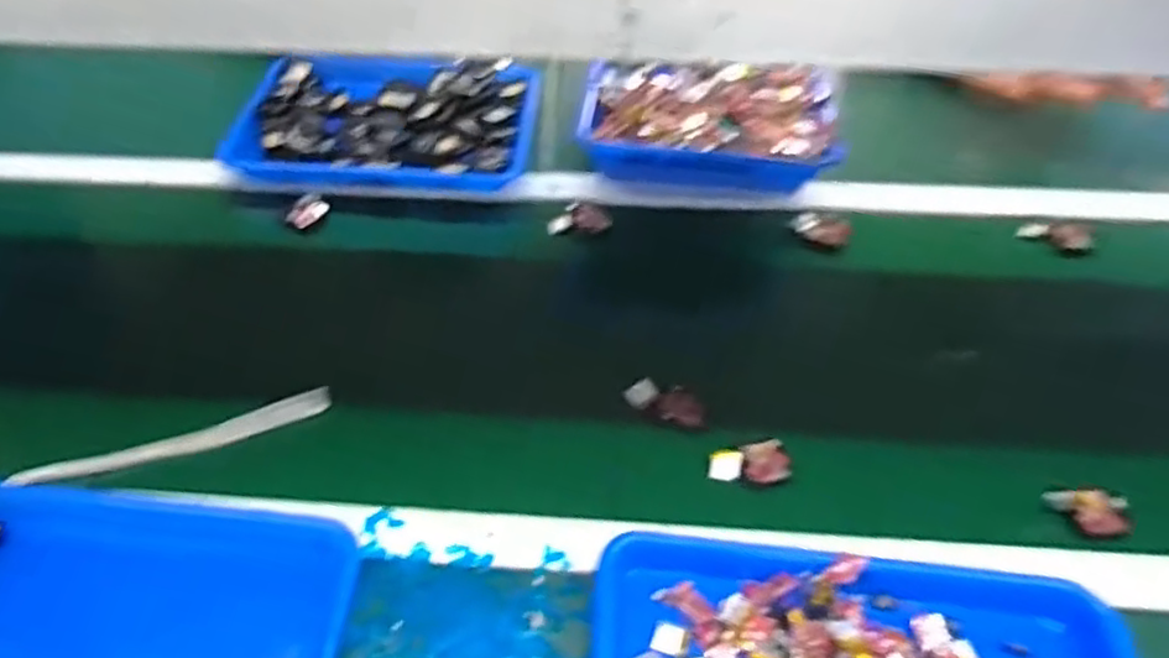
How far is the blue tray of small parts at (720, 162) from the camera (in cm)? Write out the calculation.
Endpoints: (585, 82), (836, 162)
True span: about 27.3 cm
Span in pixels = sqrt((836 - 585)^2 + (162 - 82)^2) = 263 px
Focal length: about 790 px
Distance = focal length * true span / span in pixels = 790 * 27.3 / 263 = 82.0 cm
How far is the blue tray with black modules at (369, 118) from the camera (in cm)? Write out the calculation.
Endpoints: (238, 118), (534, 129)
True span: about 34.0 cm
Span in pixels = sqrt((534 - 238)^2 + (129 - 118)^2) = 296 px
Distance = focal length * true span / span in pixels = 790 * 34.0 / 296 = 90.7 cm
